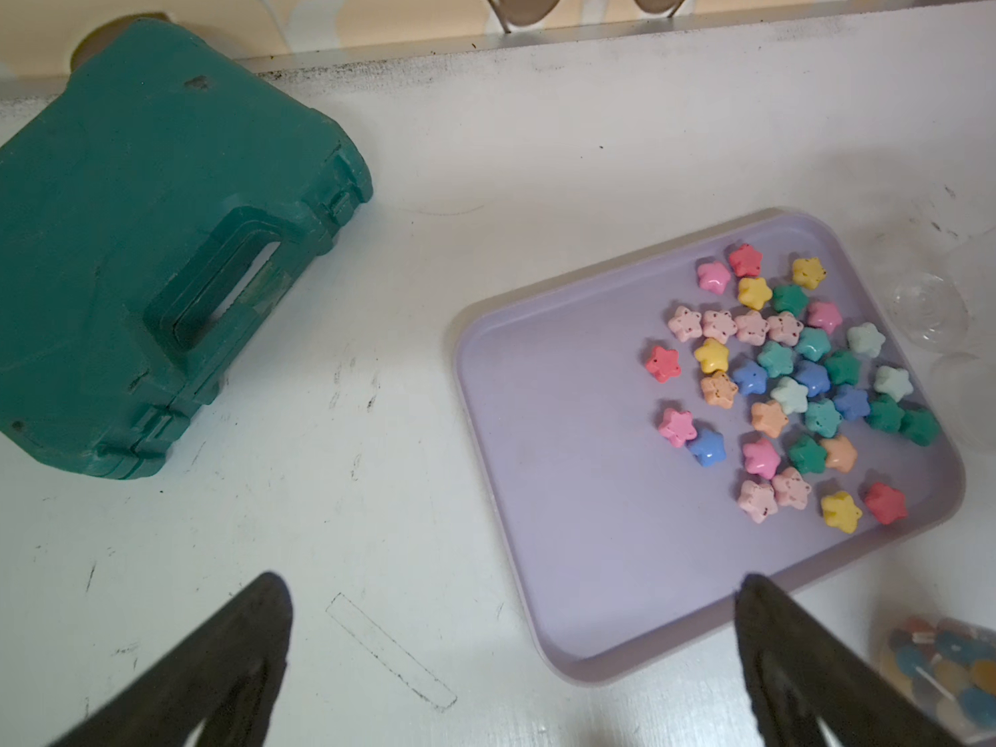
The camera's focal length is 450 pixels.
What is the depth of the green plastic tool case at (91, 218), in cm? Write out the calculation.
Actual size ≈ 18.5 cm
Edge pixels: (1, 148), (247, 339)
Size in the image = √((247 − 1)² + (339 − 148)²) = 311 px
Depth = focal length × actual size ÷ size in the image = 450 × 18.5 ÷ 311 = 26.8 cm
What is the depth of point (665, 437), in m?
0.302
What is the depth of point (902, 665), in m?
0.262
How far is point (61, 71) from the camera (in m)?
0.365
